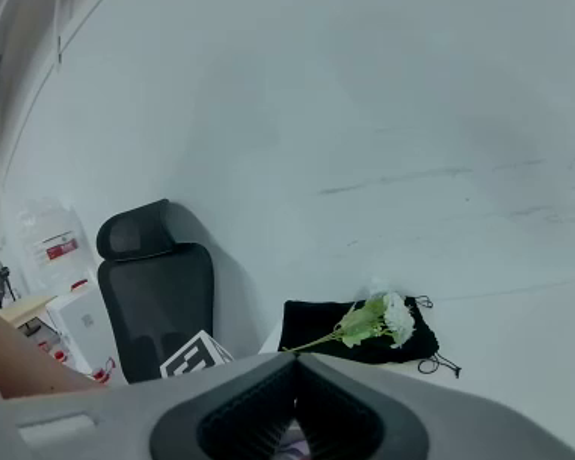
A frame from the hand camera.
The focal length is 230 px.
depth of the spot at pixel (147, 124) - 65.2 cm
3D dist the spot at pixel (424, 226) to the spot at pixel (340, 318) - 29.2 cm
real distance the spot at pixel (421, 272) to the spot at pixel (488, 240) - 17.5 cm
front-most of the spot at pixel (430, 150), the spot at pixel (340, 318) - the spot at pixel (430, 150)
the spot at pixel (430, 150) → the spot at pixel (147, 124) length - 81.1 cm
